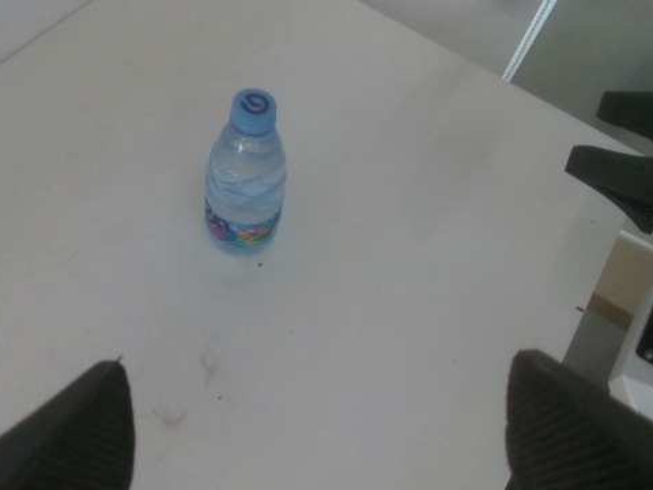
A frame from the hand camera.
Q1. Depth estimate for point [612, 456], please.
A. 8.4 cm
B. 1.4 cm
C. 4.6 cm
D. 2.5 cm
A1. A

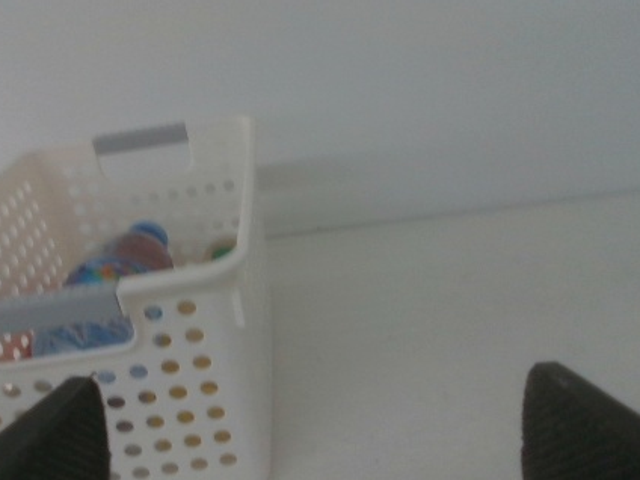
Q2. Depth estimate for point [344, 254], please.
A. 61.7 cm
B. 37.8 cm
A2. A

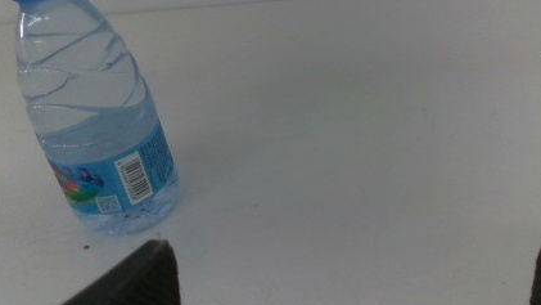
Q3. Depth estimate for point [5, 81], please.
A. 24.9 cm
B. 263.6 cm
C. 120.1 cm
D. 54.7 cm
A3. D

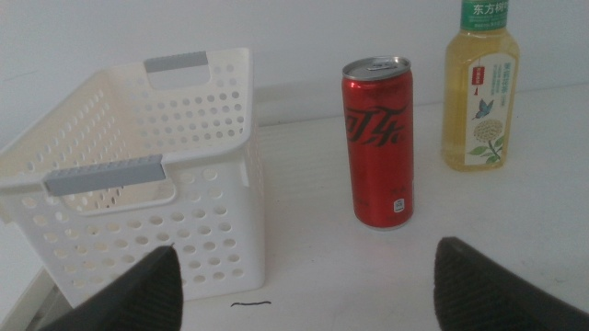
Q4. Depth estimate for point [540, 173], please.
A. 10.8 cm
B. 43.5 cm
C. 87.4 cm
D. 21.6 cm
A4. B

